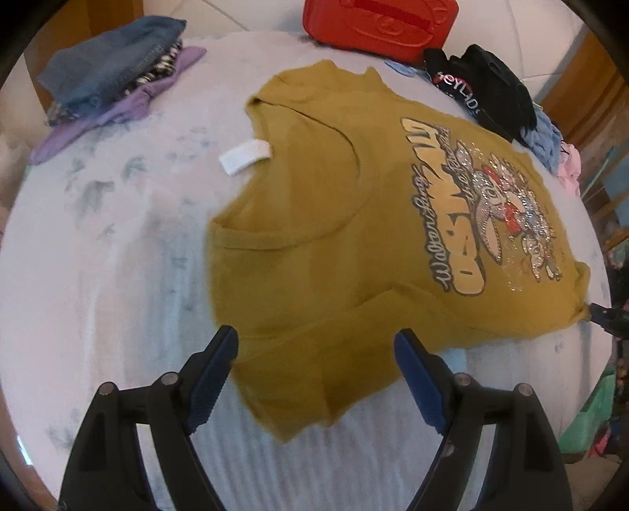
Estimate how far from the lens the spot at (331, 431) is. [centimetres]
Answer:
12.6 centimetres
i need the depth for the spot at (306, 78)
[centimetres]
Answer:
25.5 centimetres
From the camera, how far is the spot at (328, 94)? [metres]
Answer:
0.247 metres
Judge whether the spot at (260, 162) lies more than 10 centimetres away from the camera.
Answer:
yes
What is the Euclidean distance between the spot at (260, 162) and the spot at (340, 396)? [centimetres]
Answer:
18.5 centimetres
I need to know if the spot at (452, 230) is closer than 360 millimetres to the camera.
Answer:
yes
